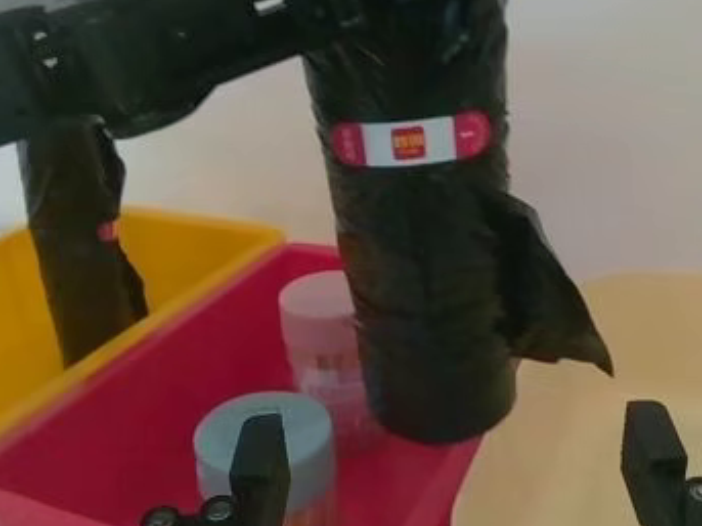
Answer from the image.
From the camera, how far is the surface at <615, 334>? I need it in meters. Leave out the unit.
0.414
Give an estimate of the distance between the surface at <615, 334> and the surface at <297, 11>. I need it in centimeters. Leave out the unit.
31.2
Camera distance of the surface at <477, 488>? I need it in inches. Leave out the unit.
11.4
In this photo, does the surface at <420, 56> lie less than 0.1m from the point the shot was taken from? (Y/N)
N
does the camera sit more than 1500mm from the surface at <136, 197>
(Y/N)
N
